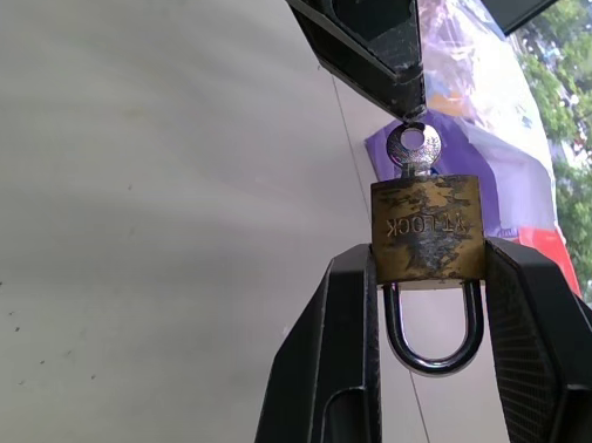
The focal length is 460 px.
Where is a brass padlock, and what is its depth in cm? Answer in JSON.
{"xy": [427, 219], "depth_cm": 10.1}
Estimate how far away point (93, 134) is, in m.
0.211
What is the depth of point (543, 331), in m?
0.066
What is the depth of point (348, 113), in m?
0.397
